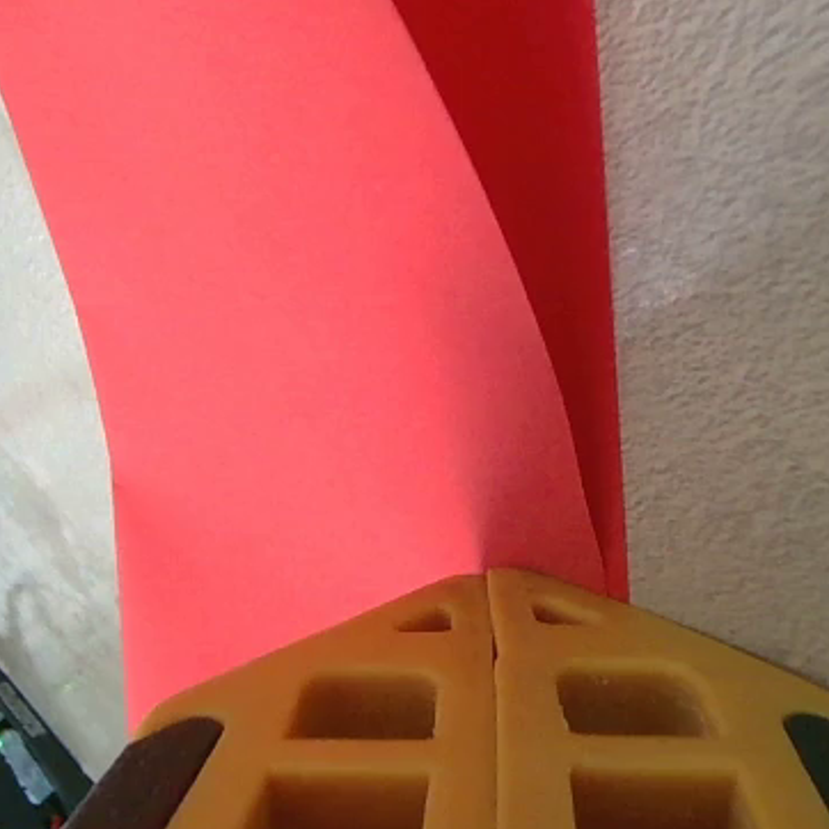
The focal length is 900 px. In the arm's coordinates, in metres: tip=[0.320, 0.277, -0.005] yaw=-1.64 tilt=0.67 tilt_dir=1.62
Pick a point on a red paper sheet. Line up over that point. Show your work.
Red paper sheet: pixel (321, 365)
Going straight down, the gripper lands at: (510, 609)
Error right in the picture ≈ -0.025 m
Error up in the picture ≈ 0.020 m
Picture right, in the arm's axes = (cos(yaw), sin(yaw)) = (cos(-1.64), sin(-1.64)) = (-0.069, -0.998)
Picture up, in the arm's axes = (-sin(yaw), cos(yaw)) = (0.998, -0.069)
Move = error right * picture right + error up * picture up = -0.025 * (-0.069, -0.998) + 0.020 * (0.998, -0.069) = (0.022, 0.024) m
New position = tip + move = (0.320, 0.277) + (0.022, 0.024) = (0.342, 0.301) m
Length of the move = sqrt(0.022^2 + 0.024^2) = 0.033 m
Already lined up (within 0.02 m)? 0.033 >= 0.02, so no
